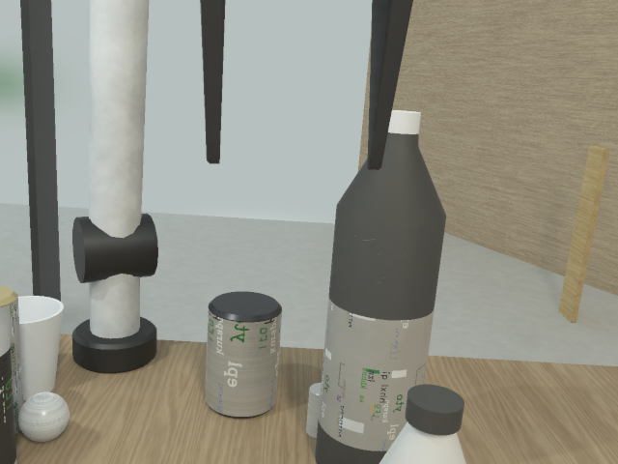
> Which one is more in the foreground, the can at pixel x=242, y=354 or the point at x=9, y=363? Answer in JSON.
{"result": "point at x=9, y=363"}
> Find the distance between the point at x=395, y=460 and the camera. Use centimeters. Answer in JSON.
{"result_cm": 33.2}
> What's the as-the-crow-flies distance from the ball at pixel x=43, y=417 to the can at pixel x=242, y=354? Use centimeters. Answer in JSON.
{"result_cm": 18.3}
> Find the real distance, not the image one, between the point at x=382, y=410 and the point at x=91, y=351. Use centimeters. Answer in JSON.
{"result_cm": 34.1}
> How much extra distance from the camera does the point at x=171, y=337 have compared with the ball at pixel x=43, y=417? Use centimeters. Answer in JSON.
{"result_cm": 217.2}
> The point at x=95, y=153 or the point at x=382, y=410, which one's closer? Answer in JSON.
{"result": "point at x=382, y=410"}
